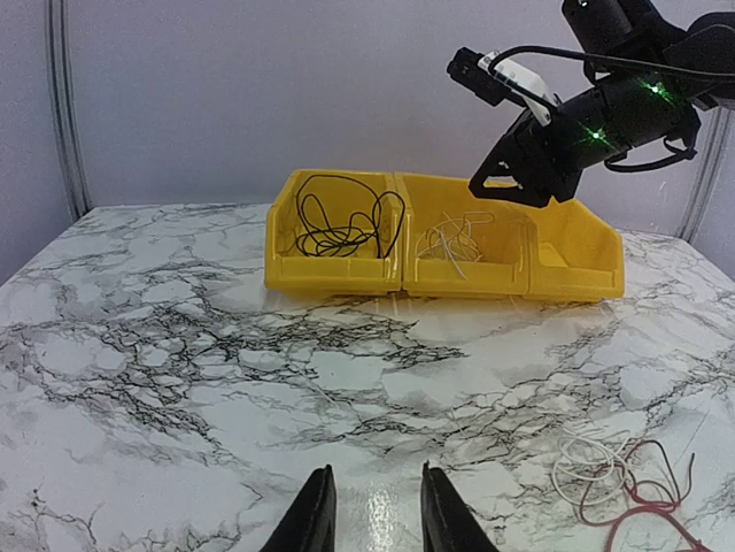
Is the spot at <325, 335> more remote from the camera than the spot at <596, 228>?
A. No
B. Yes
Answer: A.
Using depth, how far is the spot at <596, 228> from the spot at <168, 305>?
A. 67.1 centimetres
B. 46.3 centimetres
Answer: B.
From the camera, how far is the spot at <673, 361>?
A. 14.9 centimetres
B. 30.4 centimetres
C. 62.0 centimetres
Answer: B.
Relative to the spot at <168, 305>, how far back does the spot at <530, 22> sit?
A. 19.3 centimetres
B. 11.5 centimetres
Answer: B.
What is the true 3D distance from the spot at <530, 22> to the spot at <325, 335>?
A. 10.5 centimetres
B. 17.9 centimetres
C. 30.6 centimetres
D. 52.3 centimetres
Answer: D.
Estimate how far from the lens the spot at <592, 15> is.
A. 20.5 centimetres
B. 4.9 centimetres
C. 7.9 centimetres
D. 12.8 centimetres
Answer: A.
